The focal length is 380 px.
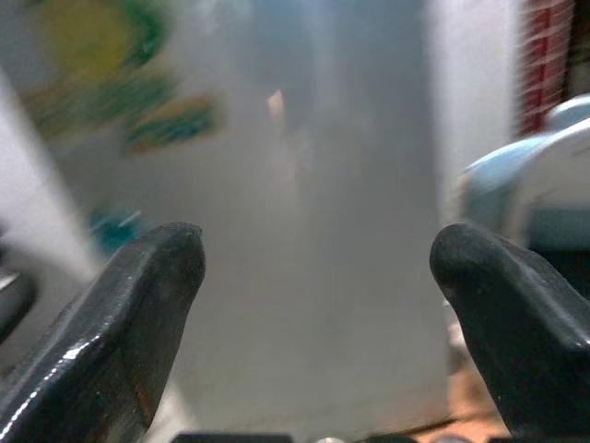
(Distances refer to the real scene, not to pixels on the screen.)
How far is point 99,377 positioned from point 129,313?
0.033 feet

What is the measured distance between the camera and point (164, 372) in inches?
3.17

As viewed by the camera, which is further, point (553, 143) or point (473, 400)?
point (473, 400)

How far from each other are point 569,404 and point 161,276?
74mm

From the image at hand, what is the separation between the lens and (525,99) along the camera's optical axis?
909 millimetres

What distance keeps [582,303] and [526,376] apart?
0.65 inches

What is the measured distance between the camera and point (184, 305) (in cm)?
9.1

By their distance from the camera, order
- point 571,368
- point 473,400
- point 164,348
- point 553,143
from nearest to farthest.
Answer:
point 571,368, point 164,348, point 553,143, point 473,400

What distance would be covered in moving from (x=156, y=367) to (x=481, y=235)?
7.5 centimetres

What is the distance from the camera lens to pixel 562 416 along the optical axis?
0.060 metres

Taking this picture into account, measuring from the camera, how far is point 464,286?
88mm

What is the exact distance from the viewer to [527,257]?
73 mm

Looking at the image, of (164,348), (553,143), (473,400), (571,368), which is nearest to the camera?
(571,368)

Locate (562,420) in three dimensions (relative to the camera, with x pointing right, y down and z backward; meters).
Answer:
(0.043, 0.032, -0.060)

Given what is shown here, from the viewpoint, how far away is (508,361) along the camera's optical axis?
7.3 centimetres

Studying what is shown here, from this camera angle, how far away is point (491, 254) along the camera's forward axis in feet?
0.255

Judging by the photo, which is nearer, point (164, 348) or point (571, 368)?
point (571, 368)

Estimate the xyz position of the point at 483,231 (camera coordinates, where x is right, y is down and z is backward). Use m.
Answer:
(0.044, 0.002, -0.087)

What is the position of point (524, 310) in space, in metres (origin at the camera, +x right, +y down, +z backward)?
(0.042, 0.016, -0.068)

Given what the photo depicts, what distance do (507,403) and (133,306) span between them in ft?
0.243

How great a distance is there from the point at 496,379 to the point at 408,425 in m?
0.772

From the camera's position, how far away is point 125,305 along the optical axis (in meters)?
0.062

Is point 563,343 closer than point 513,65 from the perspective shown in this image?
Yes
